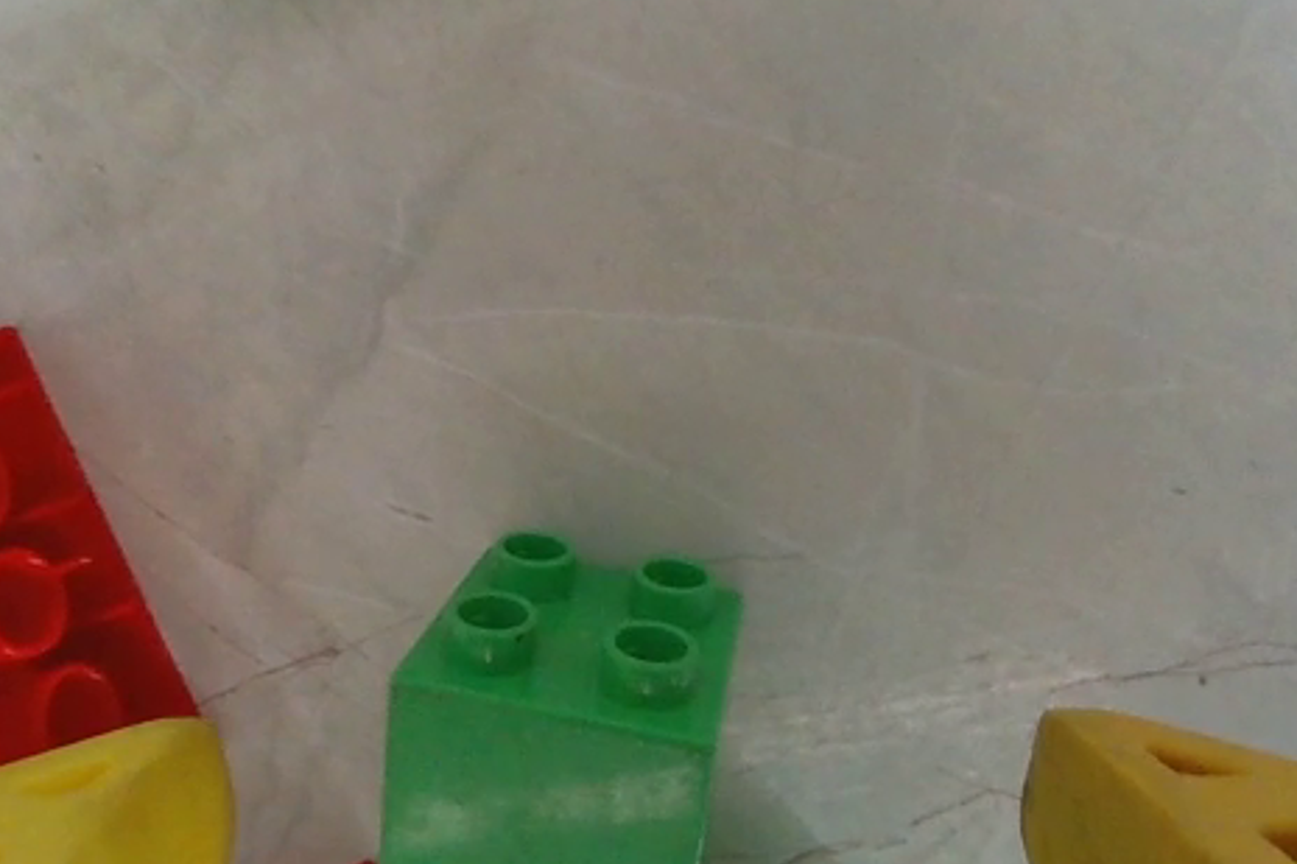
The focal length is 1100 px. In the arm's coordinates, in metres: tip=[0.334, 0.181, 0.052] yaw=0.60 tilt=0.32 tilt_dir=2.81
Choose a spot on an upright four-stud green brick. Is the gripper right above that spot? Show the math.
Upright four-stud green brick: at (557, 792)
Going straight down, the gripper lands at: (645, 713)
Gap right in the picture ≈ -0.008 m
Gap up in the picture ≈ -0.008 m
Picture right, in the arm's axes = (cos(yaw), sin(yaw)) = (cos(0.60), sin(0.60)) = (0.825, 0.565)
Picture up, in the arm's axes = (-sin(yaw), cos(yaw)) = (-0.565, 0.825)
Move = gap right · picture right + gap up · picture up = -0.008 · (0.825, 0.565) + (-0.008) · (-0.565, 0.825) = (-0.002, -0.011) m
Goal = tip + move = (0.334, 0.181) + (-0.002, -0.011) = (0.332, 0.170) m
Distance to move = √((-0.002)² + (-0.011)²) = 0.011 m
Lined up (within 0.02 m)? 0.011 < 0.02, so yes
